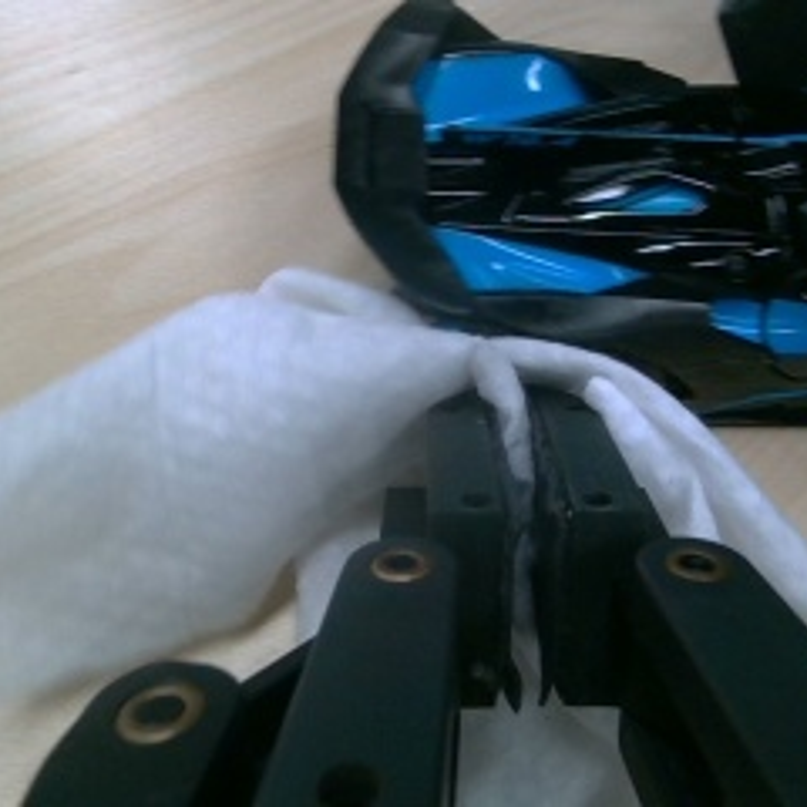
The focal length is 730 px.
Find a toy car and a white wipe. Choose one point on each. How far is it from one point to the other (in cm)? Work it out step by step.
Toy car: at (583, 193), depth ≈ 11.2 cm
White wipe: at (193, 469), depth ≈ 7.9 cm
Gap across the image ≈ 6.3 cm
Depth gap = 11.2 - 7.9 = 3.3 cm
Straight-line distance = sqrt(gap across the image^2 + depth gap^2) = sqrt(6.3^2 + 3.3^2) = 7.1 cm
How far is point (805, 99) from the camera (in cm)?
12.5
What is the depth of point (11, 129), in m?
0.14
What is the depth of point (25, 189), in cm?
13.7
